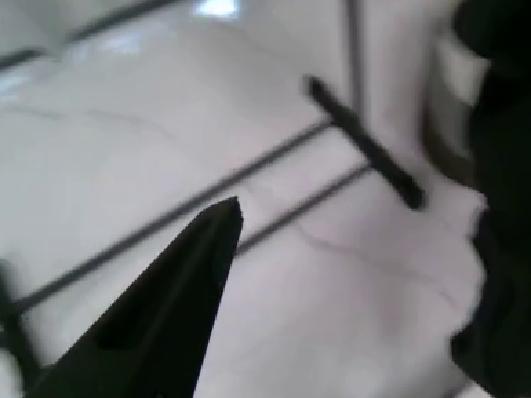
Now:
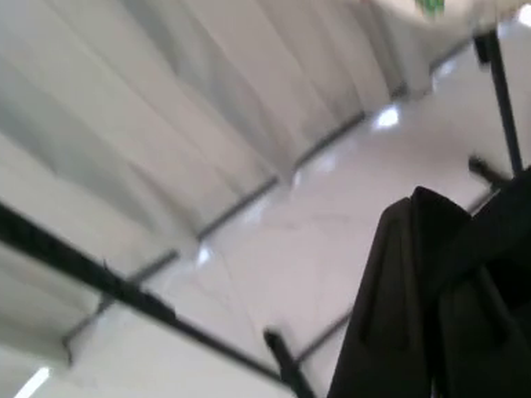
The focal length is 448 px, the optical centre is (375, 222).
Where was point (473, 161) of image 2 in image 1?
[314, 84]
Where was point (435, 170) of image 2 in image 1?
[265, 86]
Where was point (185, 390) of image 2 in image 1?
out of view
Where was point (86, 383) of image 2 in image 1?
out of view
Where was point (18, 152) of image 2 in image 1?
out of view
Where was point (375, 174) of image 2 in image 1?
[189, 72]
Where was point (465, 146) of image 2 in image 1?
[306, 65]
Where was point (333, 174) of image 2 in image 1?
[130, 58]
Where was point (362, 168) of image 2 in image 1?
[171, 61]
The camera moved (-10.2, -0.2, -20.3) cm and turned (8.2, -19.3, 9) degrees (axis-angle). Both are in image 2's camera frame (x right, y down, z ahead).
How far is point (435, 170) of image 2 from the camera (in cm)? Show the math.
Match in image 1: (265, 86)
Lens distortion: small
With the camera's turn undone = (265, 86) rotated by (-8.2, 19.3, -9) degrees = (405, 163)
Shift in x = 405 - 435 = -30 px
Pixels from centre = 405 - 375 = 30 px
Depth = (focal length · move right - pixels from centre · move ahead) / shift = (448 · (-10.2) - 30 · (-20.3)) / (-30) = (-4569.6 - (-609)) / (-30) = -3960.6 / (-30) = 132.0 cm
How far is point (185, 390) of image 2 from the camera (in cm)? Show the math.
Match in image 1: out of view, so can't triangulate
Depth ≈ 119.1 cm
